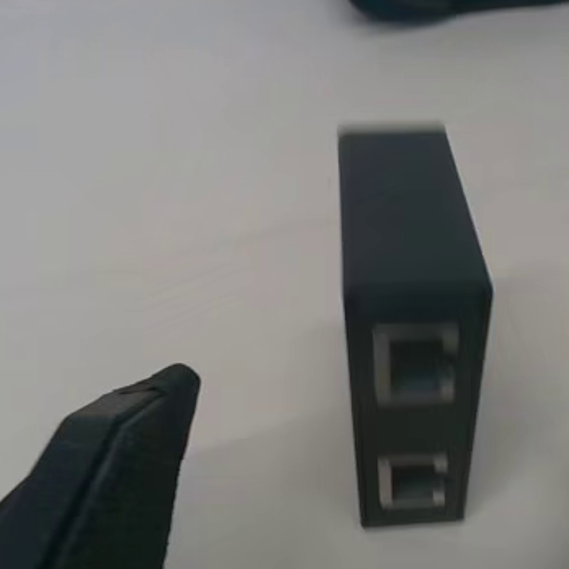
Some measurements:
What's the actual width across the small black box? 1.9cm
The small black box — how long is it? 7.2cm
